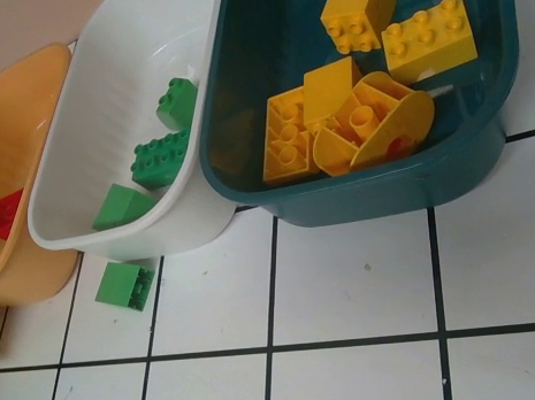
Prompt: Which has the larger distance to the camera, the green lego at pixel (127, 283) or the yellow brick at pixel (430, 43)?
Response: The green lego, it's more distant.

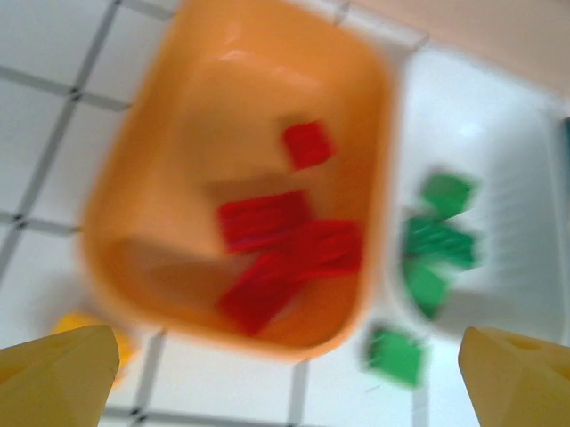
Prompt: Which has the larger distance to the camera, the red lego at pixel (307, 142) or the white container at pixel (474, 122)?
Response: The white container, it's more distant.

